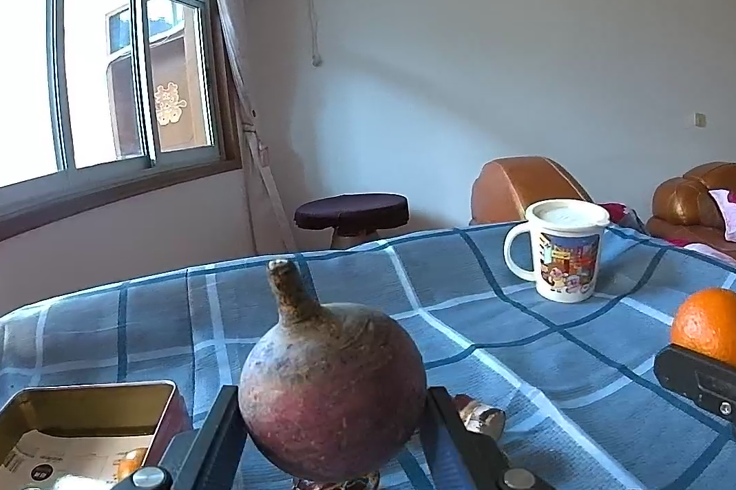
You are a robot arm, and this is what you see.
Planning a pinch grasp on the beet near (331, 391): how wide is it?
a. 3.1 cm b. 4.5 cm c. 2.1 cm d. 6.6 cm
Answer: b
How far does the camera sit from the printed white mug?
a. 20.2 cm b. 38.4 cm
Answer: b
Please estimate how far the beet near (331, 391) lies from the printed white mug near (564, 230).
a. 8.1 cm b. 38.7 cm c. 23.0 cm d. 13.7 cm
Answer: b
